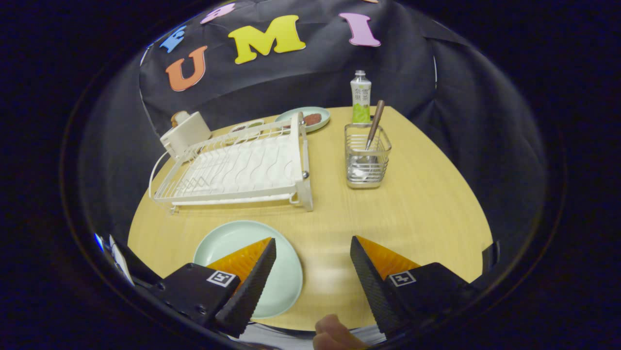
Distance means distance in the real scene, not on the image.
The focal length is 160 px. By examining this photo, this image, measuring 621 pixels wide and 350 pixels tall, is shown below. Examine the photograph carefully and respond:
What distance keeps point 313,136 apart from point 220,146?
0.363 meters

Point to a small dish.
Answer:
[247, 125]

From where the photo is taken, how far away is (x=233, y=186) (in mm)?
331

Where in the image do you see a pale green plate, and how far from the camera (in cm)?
(233, 242), 22.3 cm

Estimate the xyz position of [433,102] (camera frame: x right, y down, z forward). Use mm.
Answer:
(684, -506, 590)

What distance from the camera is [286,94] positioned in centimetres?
63.3

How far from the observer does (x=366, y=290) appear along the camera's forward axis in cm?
7.9

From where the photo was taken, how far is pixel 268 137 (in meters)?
0.451

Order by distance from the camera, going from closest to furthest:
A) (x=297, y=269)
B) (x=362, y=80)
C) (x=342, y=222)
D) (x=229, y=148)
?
(x=297, y=269), (x=342, y=222), (x=362, y=80), (x=229, y=148)

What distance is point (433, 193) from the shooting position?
24.5 cm

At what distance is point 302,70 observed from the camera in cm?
53.8

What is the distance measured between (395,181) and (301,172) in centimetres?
19.9

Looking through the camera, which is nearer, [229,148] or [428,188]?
[428,188]

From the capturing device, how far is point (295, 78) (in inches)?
22.57

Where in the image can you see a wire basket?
(367, 155)

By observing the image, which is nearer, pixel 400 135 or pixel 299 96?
pixel 400 135

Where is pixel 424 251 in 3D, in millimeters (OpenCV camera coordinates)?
(167, 127, 168)

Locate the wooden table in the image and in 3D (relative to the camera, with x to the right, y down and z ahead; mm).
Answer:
[412,209], at (172, 61, 233)

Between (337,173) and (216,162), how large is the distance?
0.373m

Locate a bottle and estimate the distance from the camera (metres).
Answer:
(360, 97), 0.374 metres

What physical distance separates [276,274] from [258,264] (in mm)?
124

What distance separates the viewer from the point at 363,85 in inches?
13.38

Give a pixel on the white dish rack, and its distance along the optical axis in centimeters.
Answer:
(237, 170), 37.3 centimeters
